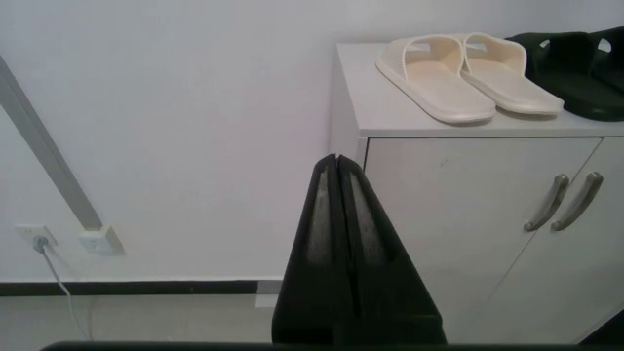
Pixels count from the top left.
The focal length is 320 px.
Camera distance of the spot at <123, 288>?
About 99.4 cm.
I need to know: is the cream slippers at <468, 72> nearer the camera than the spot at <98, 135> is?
Yes.
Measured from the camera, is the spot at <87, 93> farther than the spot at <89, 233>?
No.
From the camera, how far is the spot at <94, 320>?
About 96.6 cm.
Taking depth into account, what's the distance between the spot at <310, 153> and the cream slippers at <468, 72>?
About 37.2 cm.
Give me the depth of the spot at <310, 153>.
About 70.7 cm.
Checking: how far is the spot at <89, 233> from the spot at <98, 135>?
About 30.9 cm.
